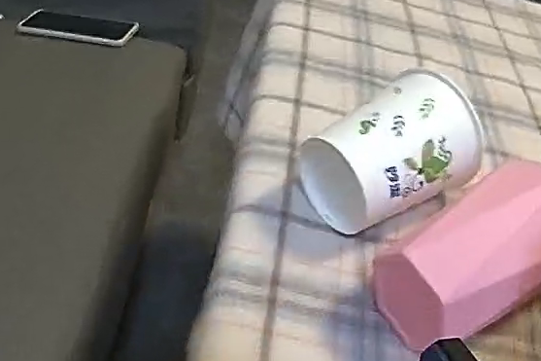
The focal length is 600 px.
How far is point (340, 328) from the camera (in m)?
0.26
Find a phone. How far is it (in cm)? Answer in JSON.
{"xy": [80, 26], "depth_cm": 83.0}
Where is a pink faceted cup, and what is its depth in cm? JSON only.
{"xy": [483, 268], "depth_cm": 22.8}
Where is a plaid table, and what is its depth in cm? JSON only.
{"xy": [410, 19], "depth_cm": 49.3}
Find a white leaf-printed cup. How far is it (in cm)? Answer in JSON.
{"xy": [395, 165], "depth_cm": 27.5}
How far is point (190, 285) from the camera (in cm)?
71.6
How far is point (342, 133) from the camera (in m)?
0.28
